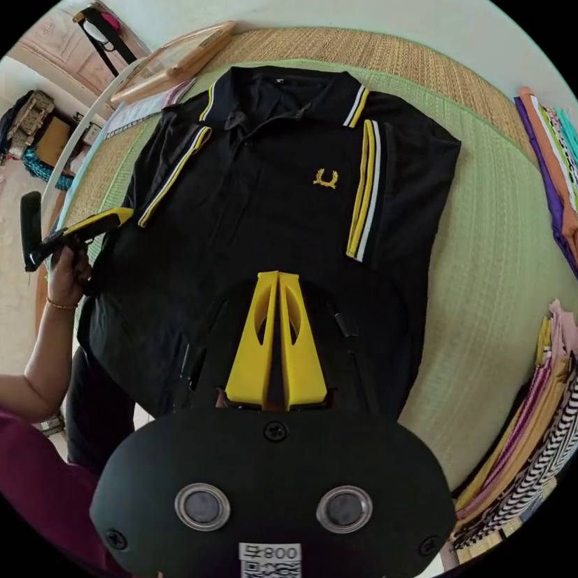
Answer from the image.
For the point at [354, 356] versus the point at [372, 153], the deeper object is the point at [372, 153].
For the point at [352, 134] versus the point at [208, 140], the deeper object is the point at [208, 140].
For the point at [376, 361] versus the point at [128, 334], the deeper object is the point at [128, 334].
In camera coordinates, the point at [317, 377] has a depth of 7 cm.
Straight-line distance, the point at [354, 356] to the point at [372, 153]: 24 cm.
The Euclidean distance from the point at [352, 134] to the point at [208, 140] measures 23 cm.
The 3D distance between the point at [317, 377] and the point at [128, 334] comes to 33 cm.
